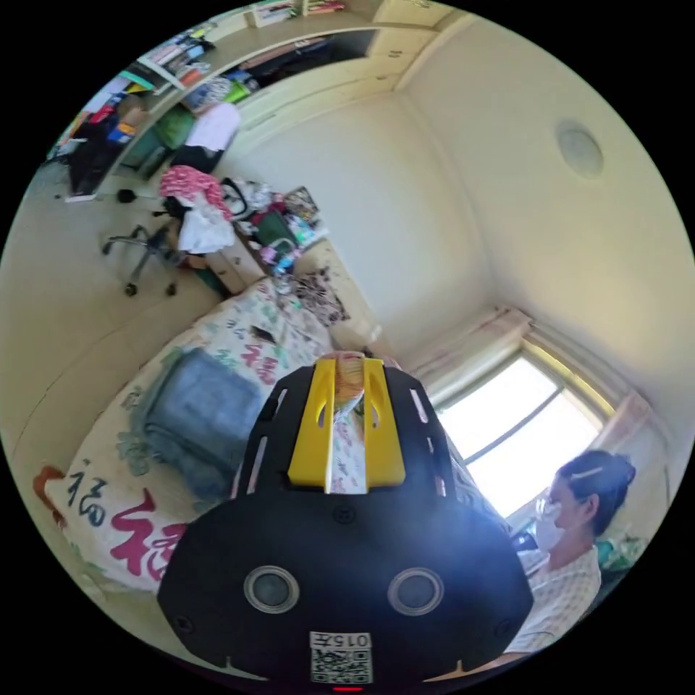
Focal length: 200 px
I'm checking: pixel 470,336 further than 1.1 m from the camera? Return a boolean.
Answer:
True
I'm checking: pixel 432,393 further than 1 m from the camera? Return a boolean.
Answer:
True
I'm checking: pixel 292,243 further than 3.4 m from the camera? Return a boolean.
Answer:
False
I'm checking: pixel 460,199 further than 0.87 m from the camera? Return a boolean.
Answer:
True
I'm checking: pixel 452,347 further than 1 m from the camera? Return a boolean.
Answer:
True
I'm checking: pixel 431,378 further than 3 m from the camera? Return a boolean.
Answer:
False
